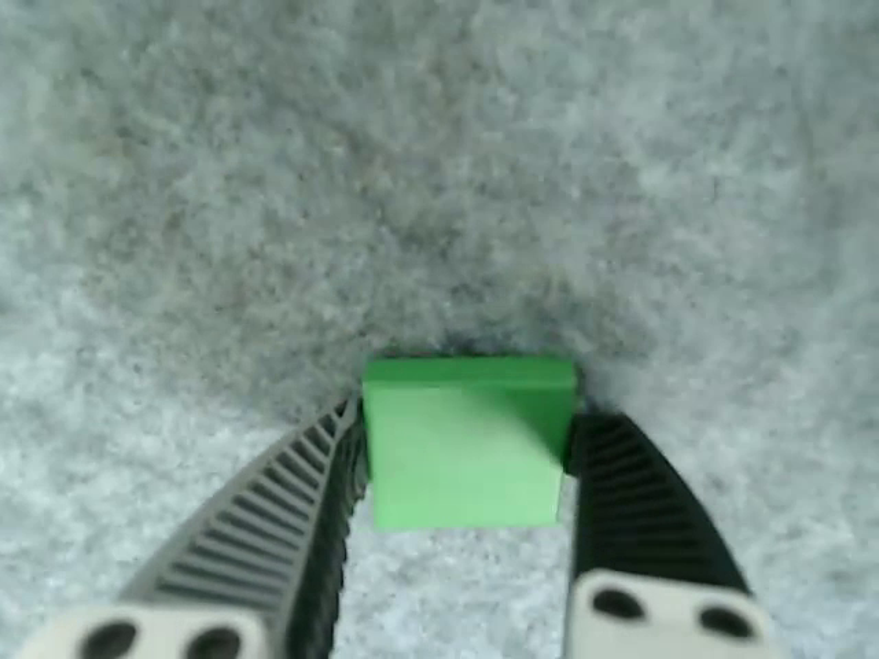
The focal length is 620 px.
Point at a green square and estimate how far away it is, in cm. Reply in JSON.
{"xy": [469, 431], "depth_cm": 11.2}
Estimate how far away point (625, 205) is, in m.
0.102
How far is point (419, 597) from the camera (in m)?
0.144
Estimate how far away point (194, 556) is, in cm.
8.2
